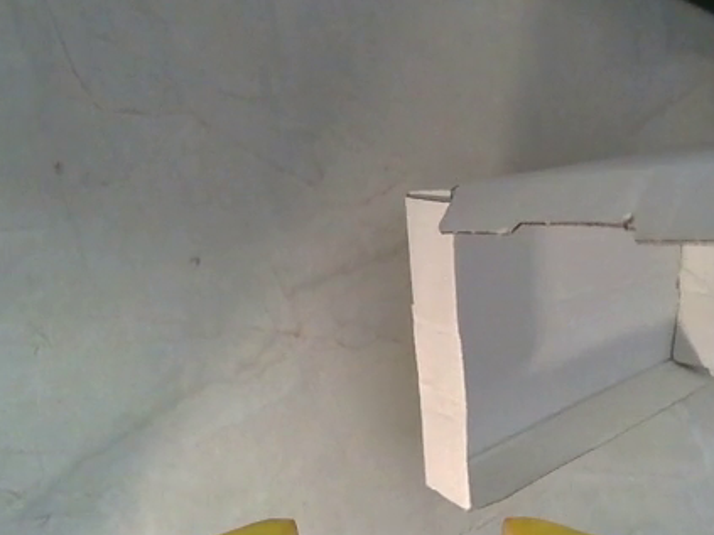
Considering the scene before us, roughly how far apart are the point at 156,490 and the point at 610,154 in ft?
0.983

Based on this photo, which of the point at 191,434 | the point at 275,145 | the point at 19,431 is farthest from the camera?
the point at 275,145

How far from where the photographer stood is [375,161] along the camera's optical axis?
0.315m

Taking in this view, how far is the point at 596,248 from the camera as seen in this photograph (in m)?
0.331

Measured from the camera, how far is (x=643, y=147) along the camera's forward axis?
0.394 metres

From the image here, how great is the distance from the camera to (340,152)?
1.008 ft

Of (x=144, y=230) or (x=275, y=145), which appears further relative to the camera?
(x=275, y=145)

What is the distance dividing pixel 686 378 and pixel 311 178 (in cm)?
24.9

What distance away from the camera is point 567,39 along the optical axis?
1.214 feet

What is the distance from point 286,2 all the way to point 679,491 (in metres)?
0.364

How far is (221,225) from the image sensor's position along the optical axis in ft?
0.926

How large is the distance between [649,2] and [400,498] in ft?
1.070

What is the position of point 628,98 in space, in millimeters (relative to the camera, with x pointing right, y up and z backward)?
(162, 101, -390)

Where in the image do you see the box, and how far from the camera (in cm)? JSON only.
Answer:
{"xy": [540, 353], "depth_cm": 31.6}

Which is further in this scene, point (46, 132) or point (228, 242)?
point (228, 242)

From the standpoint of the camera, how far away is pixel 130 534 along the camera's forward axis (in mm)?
261

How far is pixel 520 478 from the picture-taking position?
295mm

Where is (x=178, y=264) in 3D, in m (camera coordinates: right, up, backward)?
(-0.072, 0.001, -0.274)
